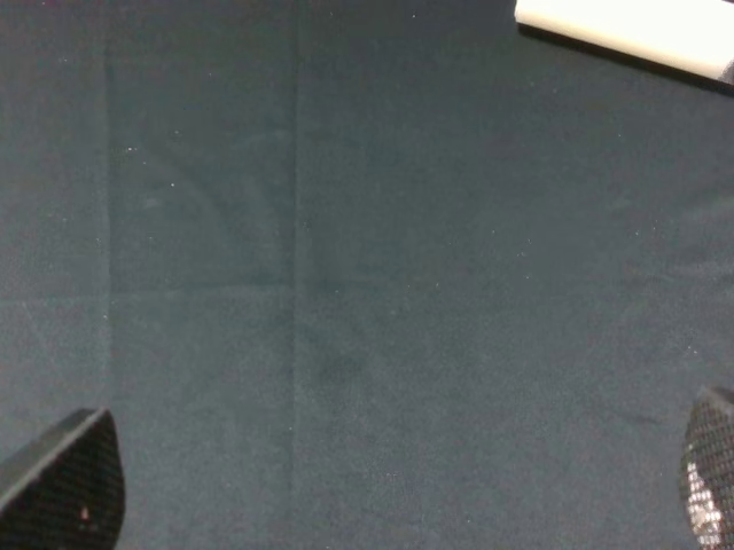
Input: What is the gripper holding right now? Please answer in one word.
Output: Nothing
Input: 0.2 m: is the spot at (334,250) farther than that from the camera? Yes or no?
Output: Yes.
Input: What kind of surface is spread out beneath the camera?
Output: Dark, creased cloth
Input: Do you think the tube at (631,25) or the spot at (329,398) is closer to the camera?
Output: The spot at (329,398).
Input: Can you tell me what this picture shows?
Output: A dark, creased cloth fills most of the view, with a pale, rod-like object at the top right and two textured gripper fingers at the lower corners.
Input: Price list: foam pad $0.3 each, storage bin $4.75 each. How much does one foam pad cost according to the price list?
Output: $0.3 each
